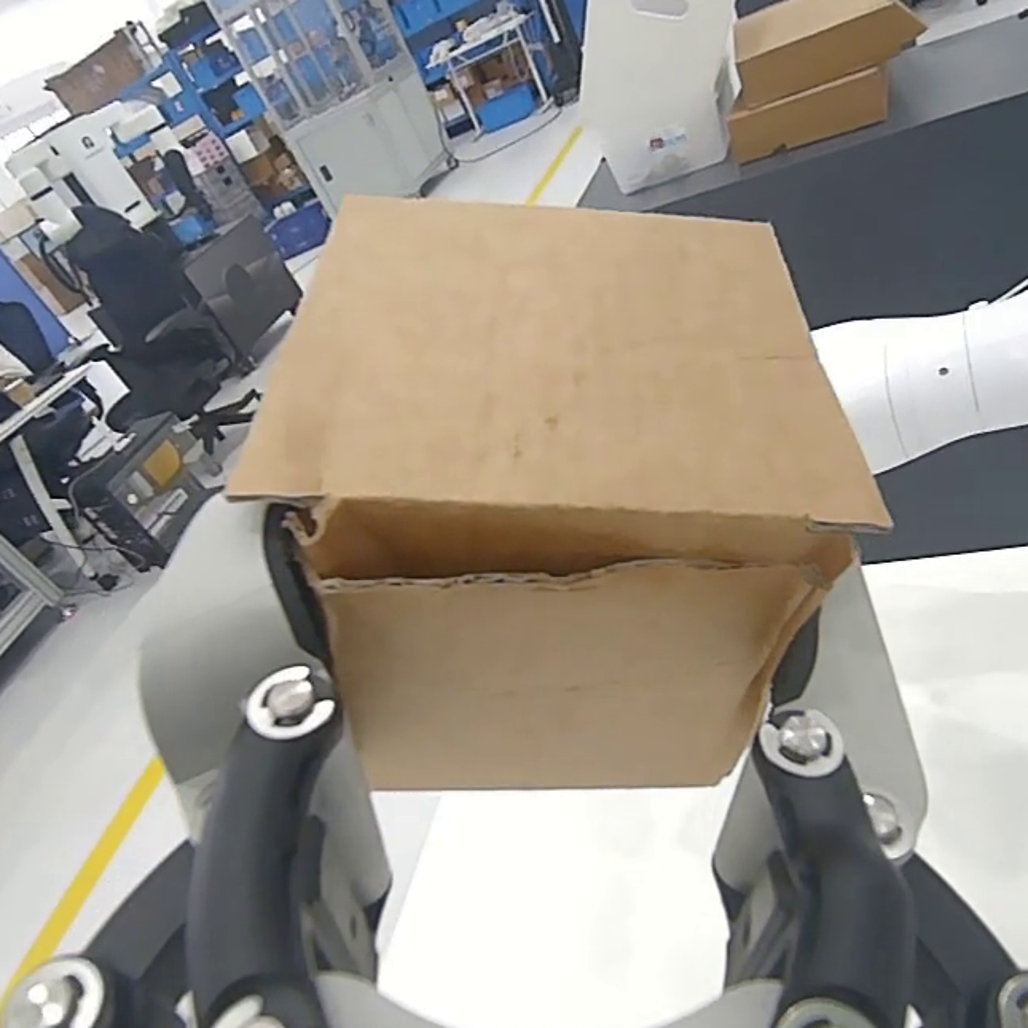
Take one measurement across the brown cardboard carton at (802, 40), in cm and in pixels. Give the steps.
True span ≈ 21.4 cm
Edge pixels: (738, 63), (904, 5)
Apparent span = √((904 - 738)² + (63 - 5)²) = 176 px
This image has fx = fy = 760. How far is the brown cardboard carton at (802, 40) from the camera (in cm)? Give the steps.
Distance from the camera = focal length · true span / apparent span = 760 · 21.4 / 176 = 92.4 cm
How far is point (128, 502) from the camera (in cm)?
289.0
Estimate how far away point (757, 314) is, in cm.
12.2
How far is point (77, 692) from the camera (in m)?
2.568
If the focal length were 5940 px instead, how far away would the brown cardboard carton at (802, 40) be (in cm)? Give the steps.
Distance from the camera = focal length · true span / apparent span = 5940 · 21.4 / 176 = 722.2 cm
